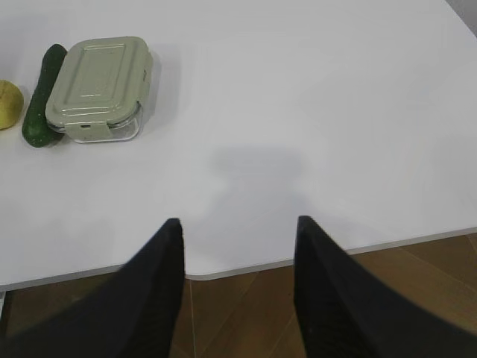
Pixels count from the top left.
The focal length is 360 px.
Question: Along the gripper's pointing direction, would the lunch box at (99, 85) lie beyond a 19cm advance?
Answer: yes

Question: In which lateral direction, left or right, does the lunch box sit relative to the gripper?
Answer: left

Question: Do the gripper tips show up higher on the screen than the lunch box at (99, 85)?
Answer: no

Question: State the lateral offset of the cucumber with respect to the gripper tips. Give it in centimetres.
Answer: left: 22.0cm

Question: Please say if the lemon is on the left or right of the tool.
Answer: left

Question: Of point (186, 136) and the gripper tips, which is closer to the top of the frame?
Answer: point (186, 136)

